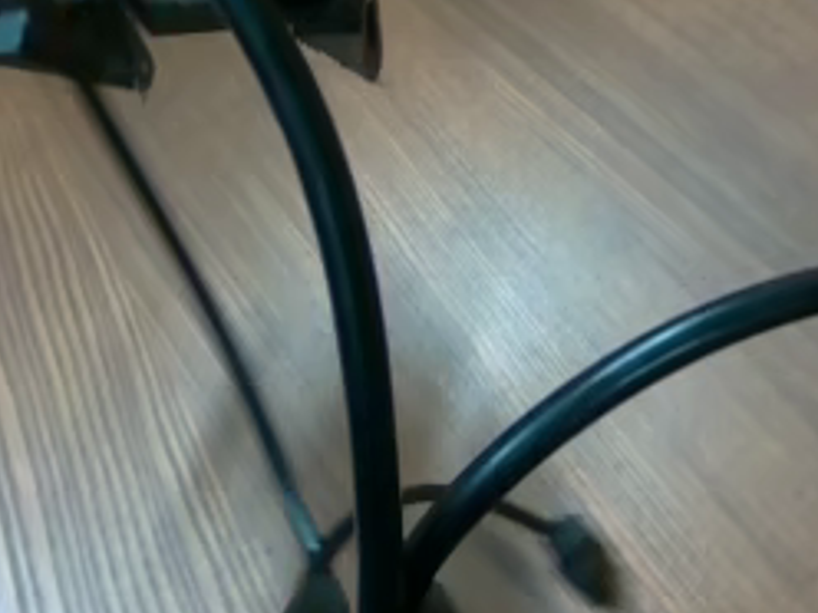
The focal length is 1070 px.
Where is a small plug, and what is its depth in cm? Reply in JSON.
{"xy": [592, 571], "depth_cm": 41.7}
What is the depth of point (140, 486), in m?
0.475
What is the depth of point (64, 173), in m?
0.595
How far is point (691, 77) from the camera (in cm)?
55.2
